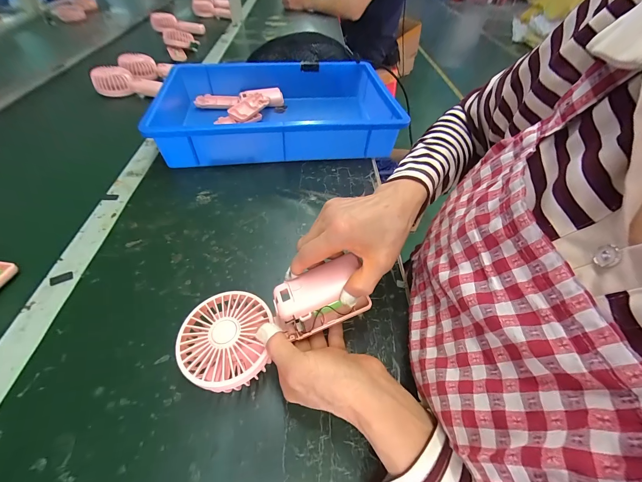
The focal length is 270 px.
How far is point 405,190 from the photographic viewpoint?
0.26m

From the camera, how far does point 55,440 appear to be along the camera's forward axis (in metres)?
0.23

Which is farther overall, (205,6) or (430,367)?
(205,6)

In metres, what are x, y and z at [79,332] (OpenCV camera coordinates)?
(-0.253, 0.096, 0.288)

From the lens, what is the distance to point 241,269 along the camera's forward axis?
1.145ft

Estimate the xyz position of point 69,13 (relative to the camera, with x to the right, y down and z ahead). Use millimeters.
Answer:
(-949, -858, 1034)

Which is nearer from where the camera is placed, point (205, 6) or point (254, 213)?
point (254, 213)

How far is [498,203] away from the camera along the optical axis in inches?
7.37

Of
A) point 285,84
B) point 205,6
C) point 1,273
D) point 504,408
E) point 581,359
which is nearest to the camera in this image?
point 581,359

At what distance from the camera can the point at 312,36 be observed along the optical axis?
24.78 inches

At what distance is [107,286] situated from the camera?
324 mm

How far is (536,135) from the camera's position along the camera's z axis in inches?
7.69

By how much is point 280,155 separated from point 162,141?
18.5 cm

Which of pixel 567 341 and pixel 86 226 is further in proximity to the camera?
pixel 86 226

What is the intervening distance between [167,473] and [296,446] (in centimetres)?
10.4

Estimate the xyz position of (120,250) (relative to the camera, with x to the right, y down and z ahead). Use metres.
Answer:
(-0.263, 0.013, 0.360)

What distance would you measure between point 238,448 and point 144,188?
39.2cm

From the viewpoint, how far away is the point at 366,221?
0.778ft

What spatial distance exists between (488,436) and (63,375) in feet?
1.17

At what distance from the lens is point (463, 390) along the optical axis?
178 millimetres

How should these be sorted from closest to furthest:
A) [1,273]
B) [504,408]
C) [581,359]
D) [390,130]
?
[581,359] < [504,408] < [1,273] < [390,130]

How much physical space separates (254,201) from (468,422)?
373 mm

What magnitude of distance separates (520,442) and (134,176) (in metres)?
0.56
